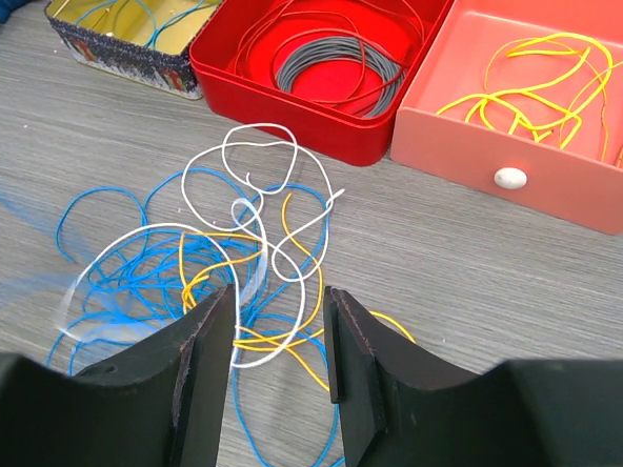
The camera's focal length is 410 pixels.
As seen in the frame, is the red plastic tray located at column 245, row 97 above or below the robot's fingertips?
above
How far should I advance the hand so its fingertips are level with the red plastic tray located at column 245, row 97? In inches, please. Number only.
9.4
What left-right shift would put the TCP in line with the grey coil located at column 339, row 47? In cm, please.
5.1 right
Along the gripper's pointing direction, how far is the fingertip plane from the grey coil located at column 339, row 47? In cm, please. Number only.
32.6
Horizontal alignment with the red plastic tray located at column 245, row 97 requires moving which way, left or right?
left
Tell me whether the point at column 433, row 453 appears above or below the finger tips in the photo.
below
